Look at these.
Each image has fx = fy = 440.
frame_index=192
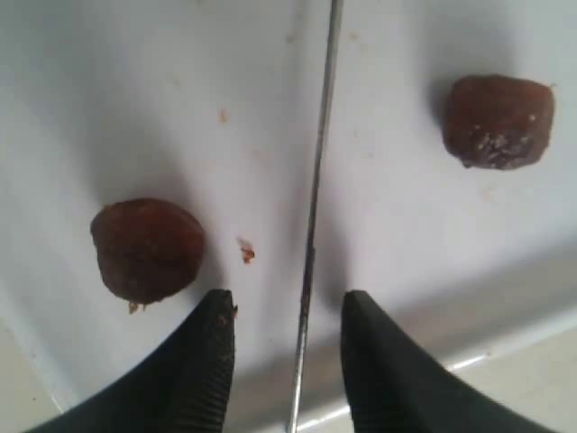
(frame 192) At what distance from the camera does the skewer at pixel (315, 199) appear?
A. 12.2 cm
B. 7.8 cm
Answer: A. 12.2 cm
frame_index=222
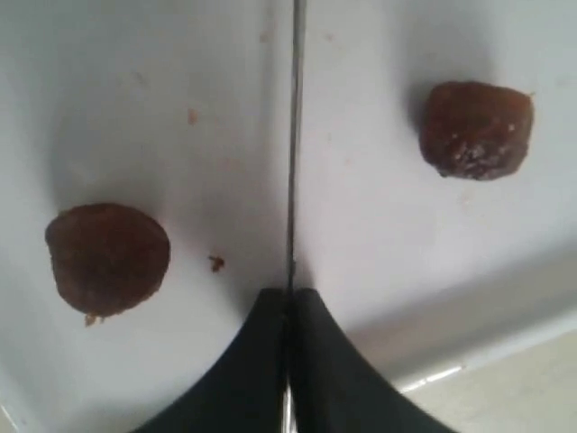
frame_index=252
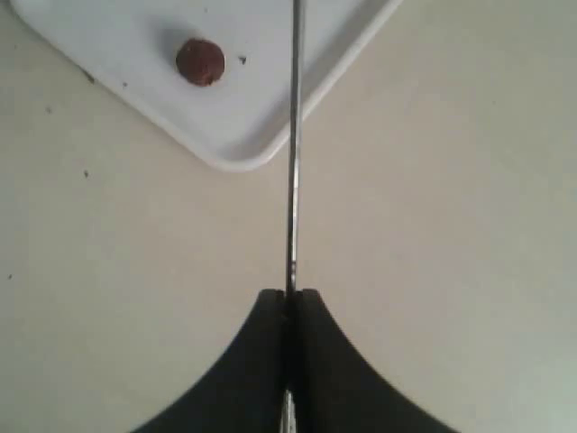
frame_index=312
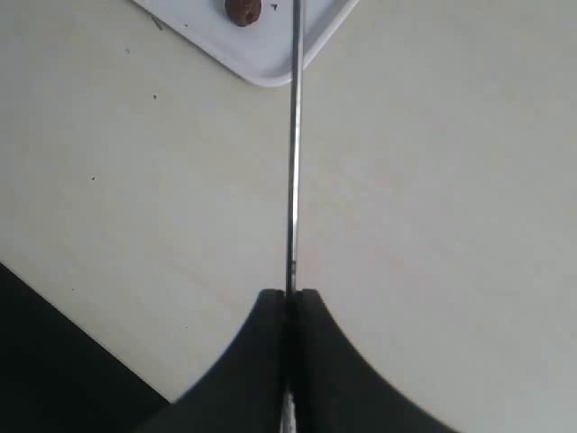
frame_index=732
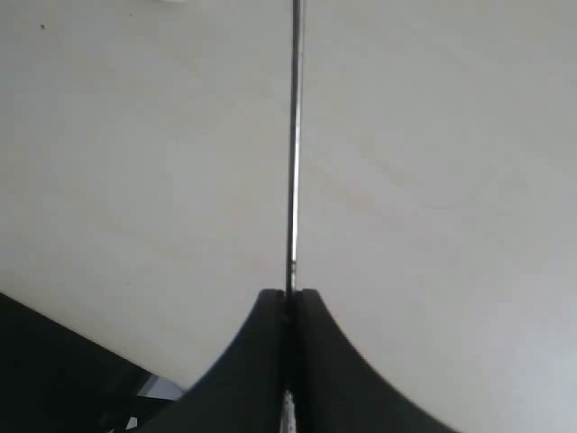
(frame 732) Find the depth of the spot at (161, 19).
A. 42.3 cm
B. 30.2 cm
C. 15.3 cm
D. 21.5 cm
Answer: B. 30.2 cm
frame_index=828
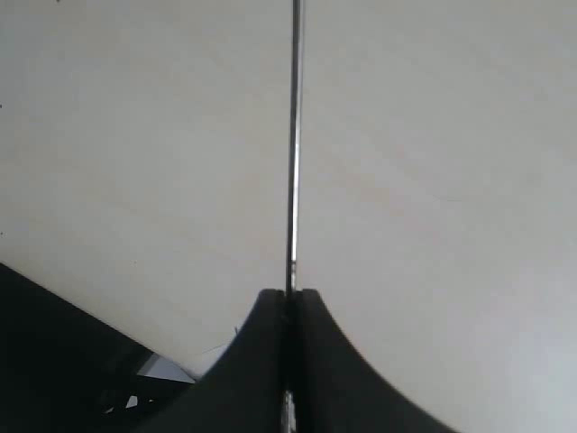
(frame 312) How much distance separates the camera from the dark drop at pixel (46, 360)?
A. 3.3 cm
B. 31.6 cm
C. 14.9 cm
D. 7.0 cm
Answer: B. 31.6 cm
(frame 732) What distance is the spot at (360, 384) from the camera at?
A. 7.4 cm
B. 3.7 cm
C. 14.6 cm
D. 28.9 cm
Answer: A. 7.4 cm
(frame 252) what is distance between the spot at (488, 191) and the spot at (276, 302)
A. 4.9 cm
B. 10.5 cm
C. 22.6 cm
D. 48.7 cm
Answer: C. 22.6 cm
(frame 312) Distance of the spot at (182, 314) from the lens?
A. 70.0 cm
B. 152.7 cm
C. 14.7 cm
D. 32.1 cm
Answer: D. 32.1 cm
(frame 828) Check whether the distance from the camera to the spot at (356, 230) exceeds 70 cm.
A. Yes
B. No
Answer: B. No
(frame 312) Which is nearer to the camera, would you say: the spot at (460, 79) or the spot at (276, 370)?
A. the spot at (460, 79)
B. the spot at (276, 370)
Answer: B. the spot at (276, 370)
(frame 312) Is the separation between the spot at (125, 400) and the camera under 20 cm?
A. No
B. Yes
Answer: A. No
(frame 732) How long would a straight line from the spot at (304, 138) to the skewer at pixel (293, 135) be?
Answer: 0.8 cm
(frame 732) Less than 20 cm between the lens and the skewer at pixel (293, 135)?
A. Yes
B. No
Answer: B. No
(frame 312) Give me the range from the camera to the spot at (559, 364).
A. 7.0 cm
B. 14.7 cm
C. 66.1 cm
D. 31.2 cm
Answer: D. 31.2 cm
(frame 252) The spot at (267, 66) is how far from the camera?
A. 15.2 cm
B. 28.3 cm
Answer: B. 28.3 cm
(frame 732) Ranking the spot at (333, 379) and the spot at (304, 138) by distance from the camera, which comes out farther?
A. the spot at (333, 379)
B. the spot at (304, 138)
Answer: B. the spot at (304, 138)
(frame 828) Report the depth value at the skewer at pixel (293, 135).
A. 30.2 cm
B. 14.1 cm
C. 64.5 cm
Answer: A. 30.2 cm
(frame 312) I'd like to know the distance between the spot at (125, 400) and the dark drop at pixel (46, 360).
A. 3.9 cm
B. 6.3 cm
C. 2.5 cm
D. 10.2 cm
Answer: B. 6.3 cm
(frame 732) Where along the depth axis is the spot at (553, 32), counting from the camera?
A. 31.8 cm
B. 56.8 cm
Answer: A. 31.8 cm
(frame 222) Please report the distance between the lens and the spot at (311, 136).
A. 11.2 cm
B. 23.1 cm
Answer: A. 11.2 cm
